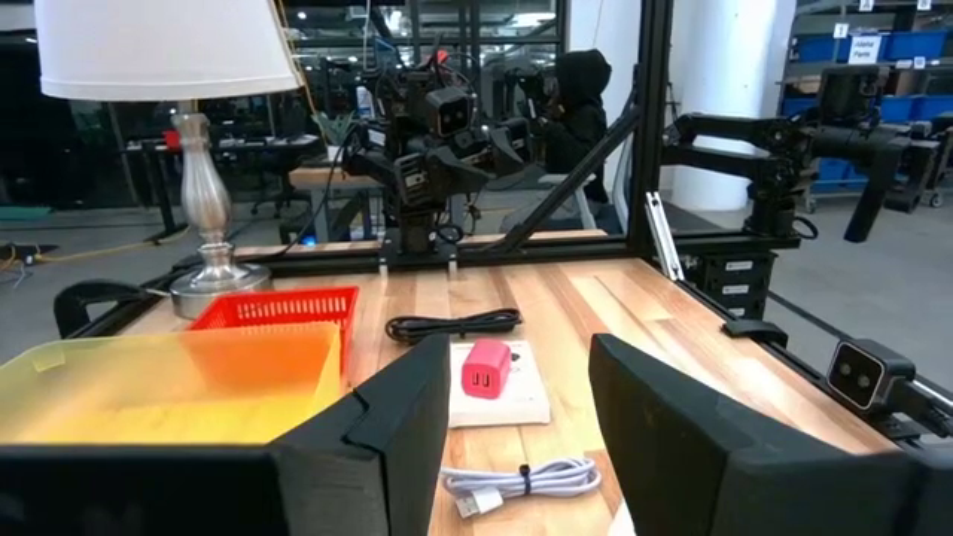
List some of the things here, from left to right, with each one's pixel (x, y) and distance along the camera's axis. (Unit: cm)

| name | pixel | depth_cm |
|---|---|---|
| table lamp | [183, 51] | 46.8 |
| yellow plastic bin | [240, 384] | 43.8 |
| office chair | [294, 115] | 331.1 |
| red plastic basket | [337, 305] | 54.5 |
| black coiled cable | [411, 329] | 52.6 |
| white usb cable | [475, 492] | 31.3 |
| red usb charger | [486, 369] | 38.7 |
| white notebook | [523, 399] | 39.6 |
| blue storage bin | [818, 48] | 360.7 |
| black webcam | [862, 372] | 38.5 |
| blue storage bin | [929, 45] | 335.7 |

